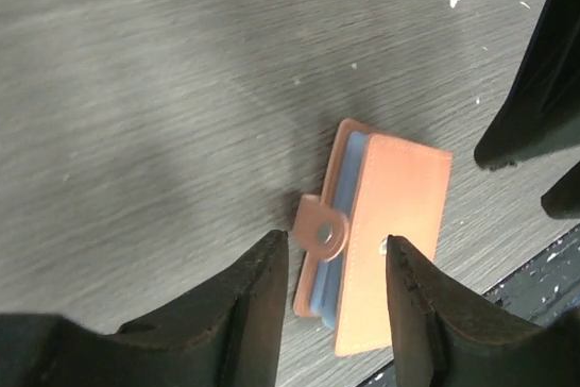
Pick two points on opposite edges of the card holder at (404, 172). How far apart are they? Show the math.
Actual size ≈ 9.2 cm
Opposite edges: (334, 325), (397, 137)
Apparent size = √((397 − 334)² + (325 − 137)²) = 198 px
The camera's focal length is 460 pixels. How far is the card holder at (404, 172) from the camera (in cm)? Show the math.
Depth = focal length × actual size / apparent size = 460 × 9.2 / 198 = 21.4 cm
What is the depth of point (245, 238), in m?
0.219
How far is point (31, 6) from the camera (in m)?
0.164
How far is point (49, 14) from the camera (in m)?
0.167
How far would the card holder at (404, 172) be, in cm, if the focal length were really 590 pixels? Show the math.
Depth = focal length × actual size / apparent size = 590 × 9.2 / 198 = 27.4 cm
